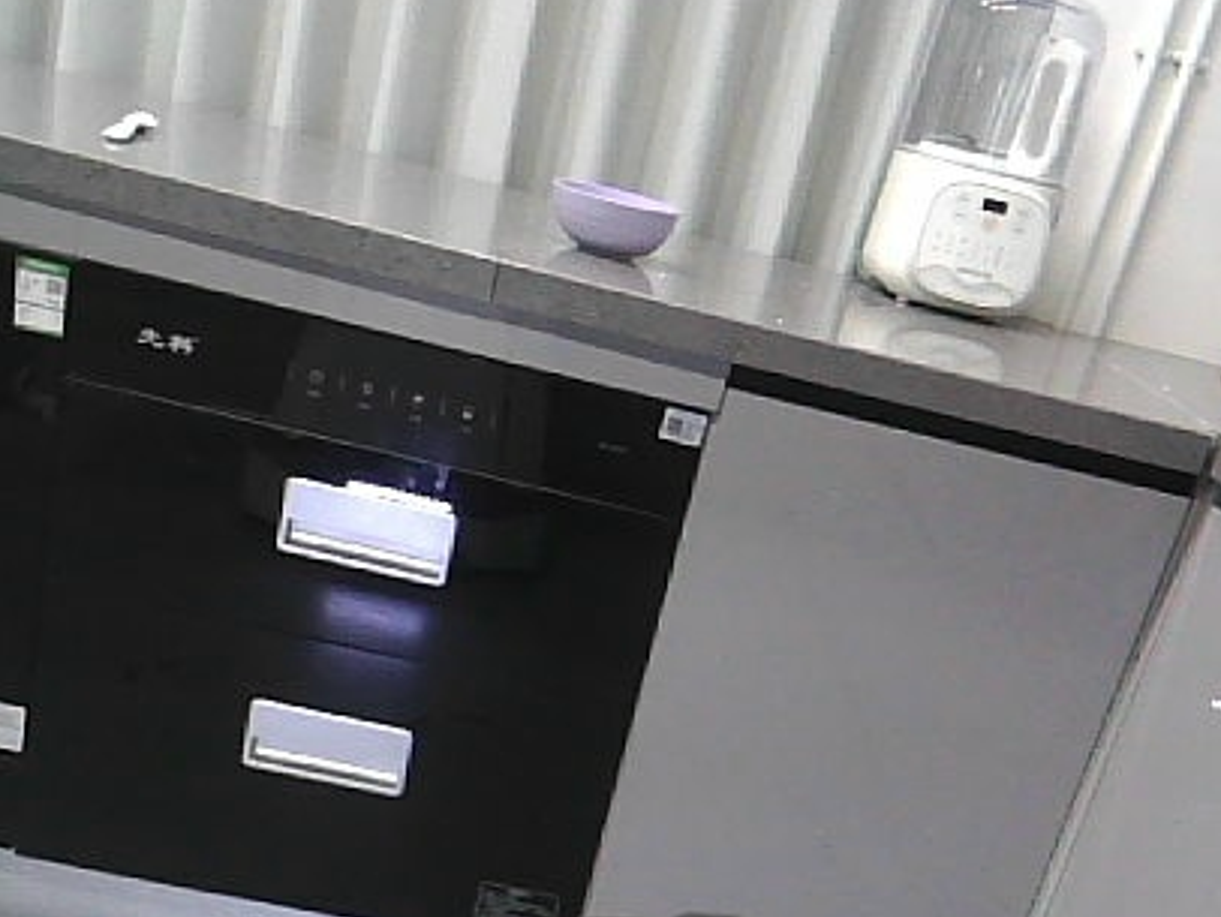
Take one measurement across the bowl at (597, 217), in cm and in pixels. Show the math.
True size: about 11.6 cm
Endpoints: (555, 207), (666, 234)
Apparent size = sqrt((666 - 555)^2 + (234 - 207)^2) = 114 px
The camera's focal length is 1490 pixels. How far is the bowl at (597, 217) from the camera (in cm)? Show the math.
Distance from the camera = focal length * true size / apparent size = 1490 * 11.6 / 114 = 151.6 cm
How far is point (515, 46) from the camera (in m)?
1.874
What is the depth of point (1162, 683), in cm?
140.9
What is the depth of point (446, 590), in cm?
149.0
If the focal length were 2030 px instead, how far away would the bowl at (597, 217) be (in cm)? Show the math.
Distance from the camera = focal length * true size / apparent size = 2030 * 11.6 / 114 = 206.6 cm
